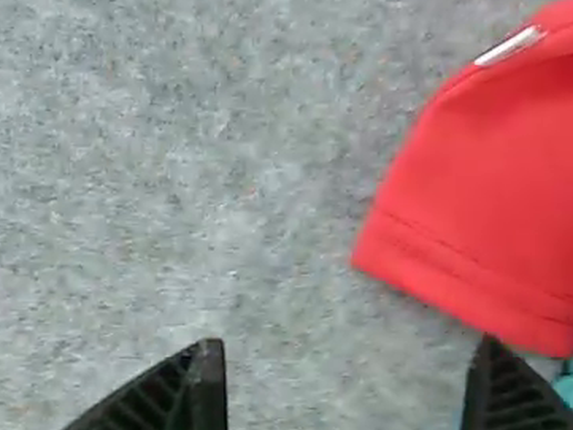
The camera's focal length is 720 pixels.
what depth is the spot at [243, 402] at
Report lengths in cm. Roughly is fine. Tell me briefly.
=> 21 cm.
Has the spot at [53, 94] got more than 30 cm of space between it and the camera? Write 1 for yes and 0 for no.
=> 0
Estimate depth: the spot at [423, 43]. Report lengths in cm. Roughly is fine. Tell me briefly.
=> That's 19 cm.
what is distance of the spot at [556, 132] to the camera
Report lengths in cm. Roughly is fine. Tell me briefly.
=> Roughly 19 cm from the viewpoint.
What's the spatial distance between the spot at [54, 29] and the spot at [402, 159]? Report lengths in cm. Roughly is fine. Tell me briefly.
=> I get 10 cm.
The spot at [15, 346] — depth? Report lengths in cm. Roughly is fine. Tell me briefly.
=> Somewhere near 21 cm.
